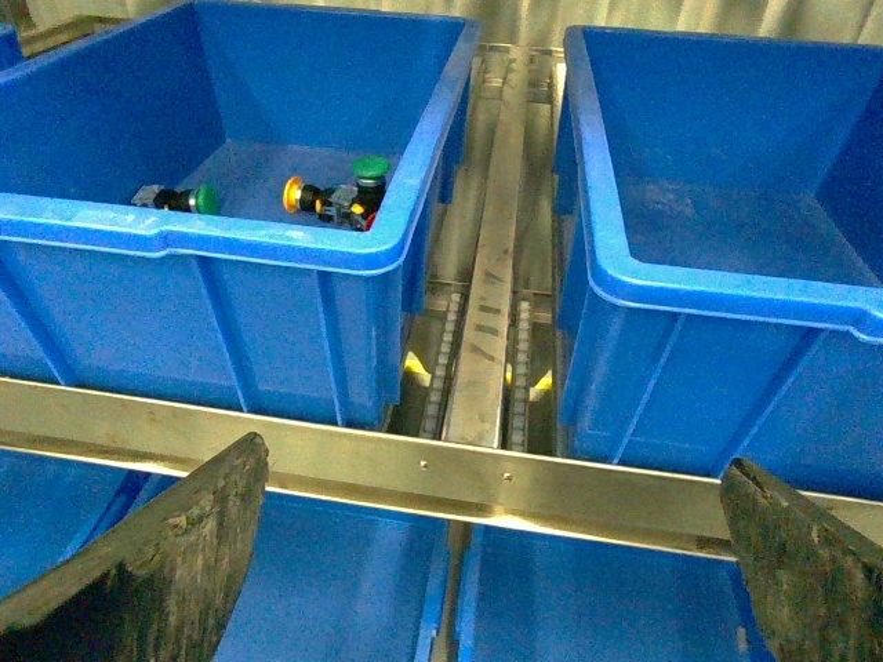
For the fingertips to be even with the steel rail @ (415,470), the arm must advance 18.7 centimeters.
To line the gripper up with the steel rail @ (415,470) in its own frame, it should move 2.5 centimeters left and 18.2 centimeters down.
